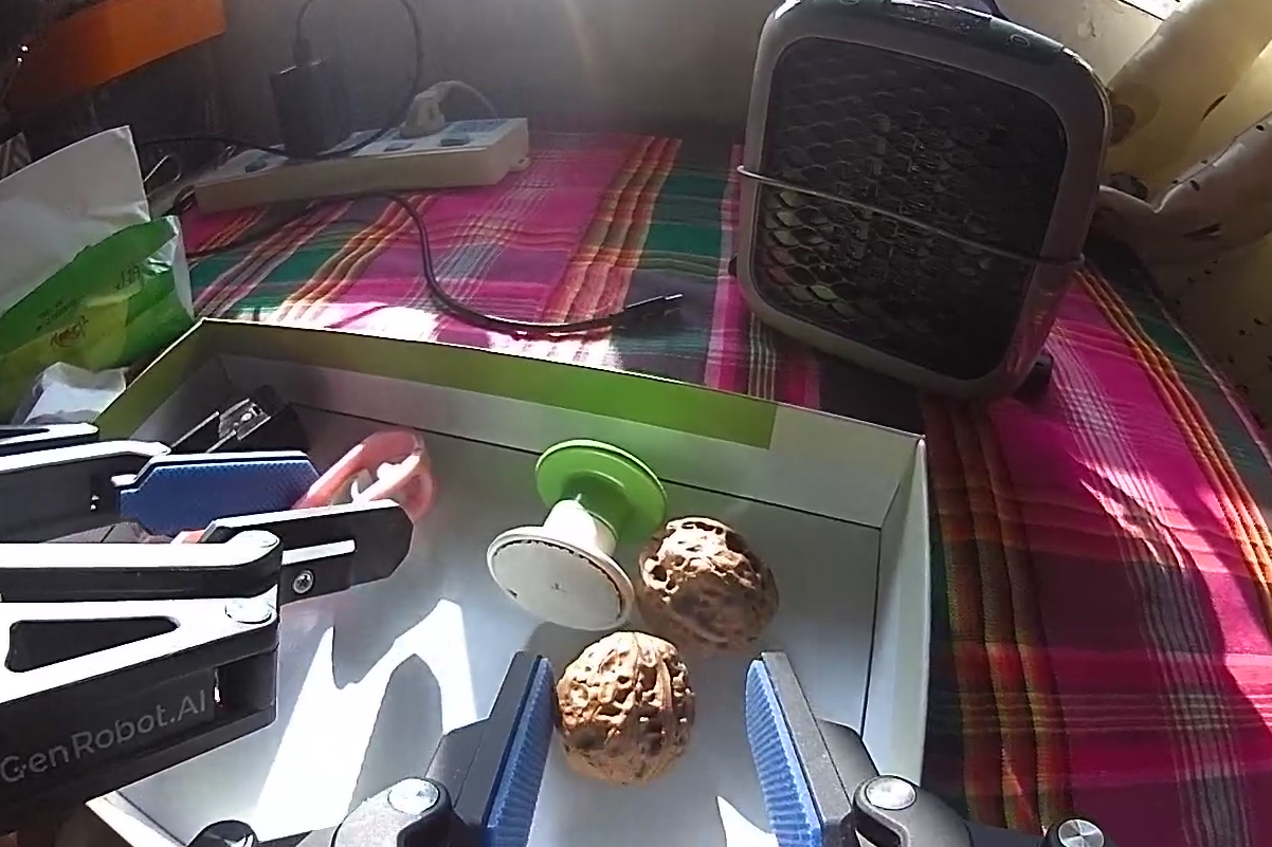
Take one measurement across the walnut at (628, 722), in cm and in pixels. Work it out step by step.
Physical size ~ 3.0 cm
Opposite edges: (605, 636), (644, 780)
Size in the image = sqrt((644 - 605)**2 + (780 - 636)**2) = 149 px
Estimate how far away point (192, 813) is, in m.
0.11
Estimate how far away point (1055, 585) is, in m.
0.16
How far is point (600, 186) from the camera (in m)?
0.35
